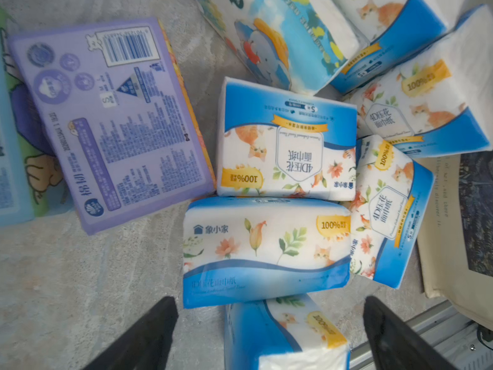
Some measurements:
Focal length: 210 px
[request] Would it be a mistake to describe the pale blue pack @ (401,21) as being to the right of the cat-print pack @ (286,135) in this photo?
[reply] no
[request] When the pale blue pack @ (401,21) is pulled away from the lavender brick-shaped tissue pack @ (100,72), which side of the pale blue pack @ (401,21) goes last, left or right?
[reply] left
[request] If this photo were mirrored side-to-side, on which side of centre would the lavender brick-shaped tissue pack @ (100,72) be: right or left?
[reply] right
